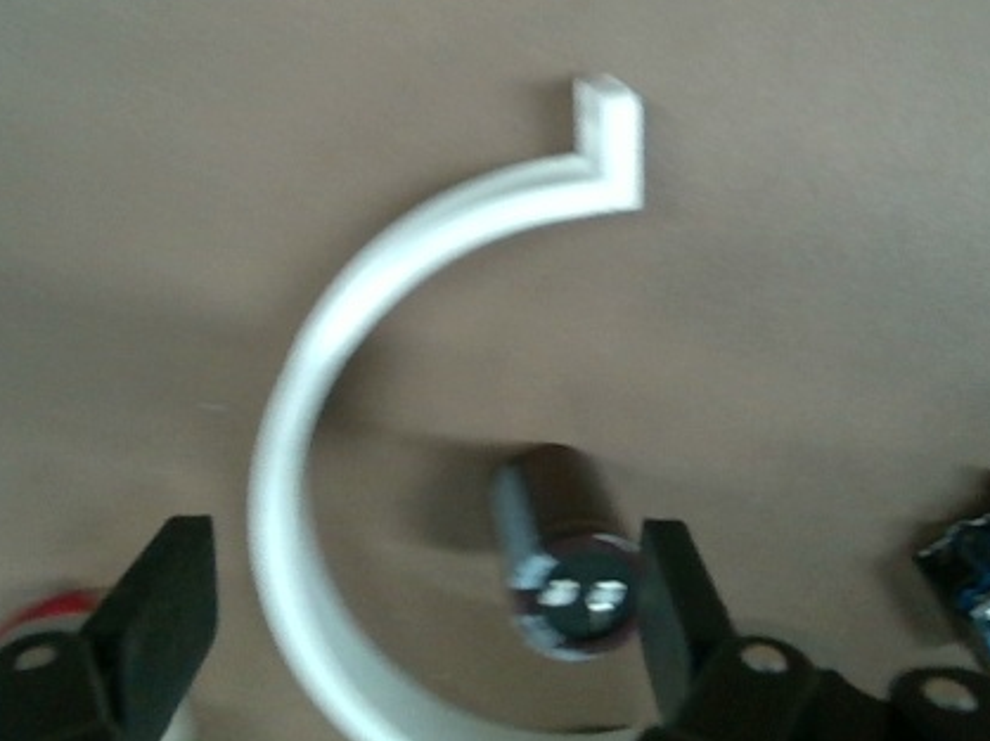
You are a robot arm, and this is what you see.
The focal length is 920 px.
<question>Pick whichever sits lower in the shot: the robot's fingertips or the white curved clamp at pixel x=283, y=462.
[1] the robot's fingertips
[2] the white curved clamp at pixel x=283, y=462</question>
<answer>[1]</answer>
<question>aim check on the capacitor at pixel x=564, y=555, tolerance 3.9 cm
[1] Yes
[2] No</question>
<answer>[1]</answer>
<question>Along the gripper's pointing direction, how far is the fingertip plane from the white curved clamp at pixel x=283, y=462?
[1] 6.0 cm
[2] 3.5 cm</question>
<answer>[2]</answer>
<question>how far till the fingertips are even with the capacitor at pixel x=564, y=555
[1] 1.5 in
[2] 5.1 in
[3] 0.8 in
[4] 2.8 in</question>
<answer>[3]</answer>
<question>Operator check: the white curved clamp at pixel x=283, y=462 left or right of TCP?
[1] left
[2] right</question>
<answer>[1]</answer>
